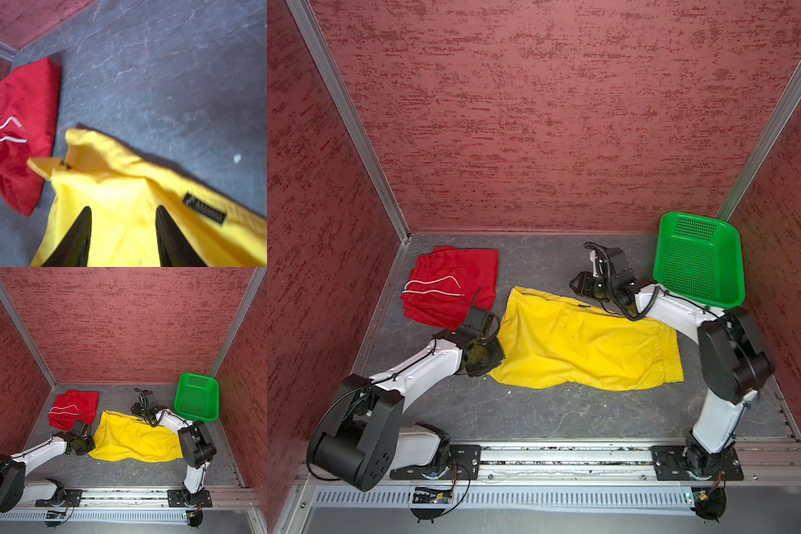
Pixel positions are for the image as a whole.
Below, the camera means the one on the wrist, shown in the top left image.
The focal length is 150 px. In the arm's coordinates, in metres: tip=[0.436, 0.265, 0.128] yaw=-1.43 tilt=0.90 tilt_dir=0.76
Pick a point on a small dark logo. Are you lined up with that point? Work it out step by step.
Small dark logo: at (204, 211)
Going straight down, the gripper lands at: (170, 192)
Gap right in the picture ~ 0.033 m
Gap up in the picture ~ -0.014 m
Picture right, in the arm's axes = (cos(yaw), sin(yaw)) = (cos(-1.43), sin(-1.43)) = (0.140, -0.990)
Picture up, in the arm's axes = (-sin(yaw), cos(yaw)) = (0.990, 0.140)
Move = gap right * picture right + gap up * picture up = 0.033 * (0.140, -0.990) + (-0.014) * (0.990, 0.140) = (-0.009, -0.035) m
Target = tip + move = (0.436, 0.265) + (-0.009, -0.035) = (0.427, 0.230) m
Distance to move = sqrt((-0.009)**2 + (-0.035)**2) = 0.036 m
Lined up (within 0.02 m)? 0.036 >= 0.02, so no
